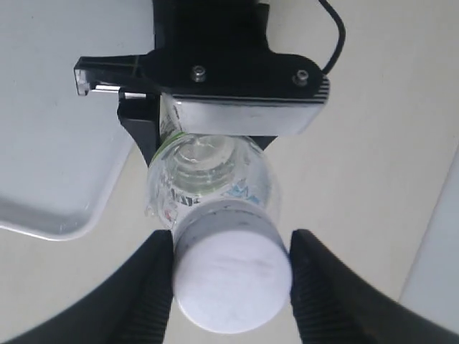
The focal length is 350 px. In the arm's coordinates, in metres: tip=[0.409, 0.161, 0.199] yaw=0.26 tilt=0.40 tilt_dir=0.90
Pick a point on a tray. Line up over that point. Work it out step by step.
Tray: pixel (66, 146)
Spot straight below the gripper: (148, 165)
Error right in the picture ≈ -0.069 m
Error up in the picture ≈ 0.018 m
Picture right, in the arm's axes = (cos(yaw), sin(yaw)) = (cos(0.26), sin(0.26)) = (0.966, 0.257)
Picture up, in the arm's axes = (-sin(yaw), cos(yaw)) = (-0.257, 0.966)
Move = error right · picture right + error up · picture up = -0.069 · (0.966, 0.257) + 0.018 · (-0.257, 0.966) = (-0.071, 0.000) m
Goal = tip + move = (0.409, 0.161) + (-0.071, 0.000) = (0.338, 0.161) m
Length of the move = √((-0.071)² + 0.000²) = 0.071 m
Already lined up (within 0.02 m)? 0.071 ≥ 0.02, so no
